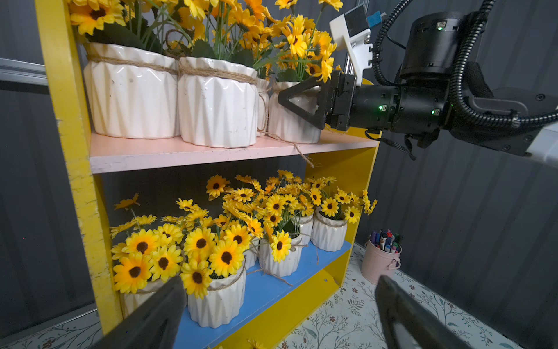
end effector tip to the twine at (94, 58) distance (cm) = 24.5
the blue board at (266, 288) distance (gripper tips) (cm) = 31.6
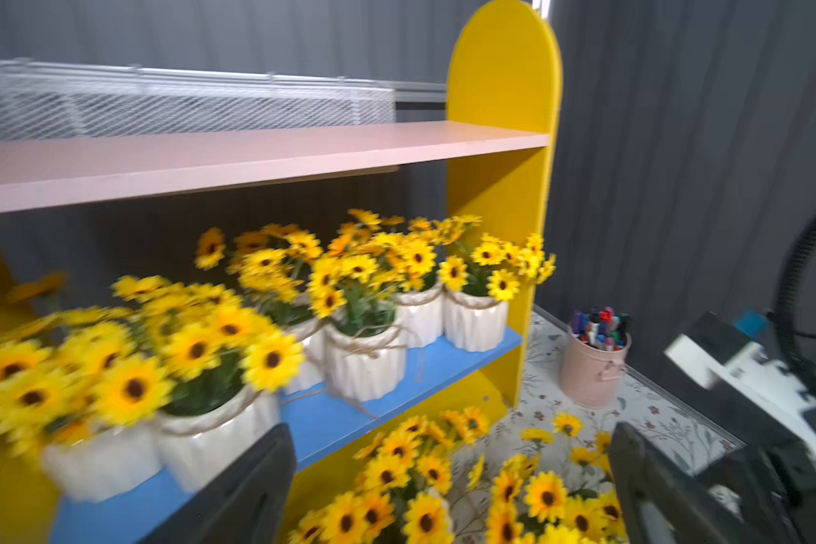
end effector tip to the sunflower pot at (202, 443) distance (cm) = 27.7
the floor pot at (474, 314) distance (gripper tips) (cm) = 32.7
